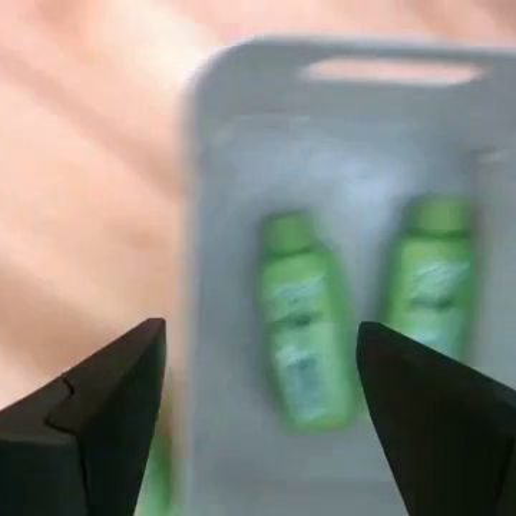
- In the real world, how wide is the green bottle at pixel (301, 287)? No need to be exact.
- about 4 centimeters
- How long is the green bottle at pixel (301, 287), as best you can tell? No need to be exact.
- about 10 centimeters
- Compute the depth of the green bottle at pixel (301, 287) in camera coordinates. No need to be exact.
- about 19 centimeters
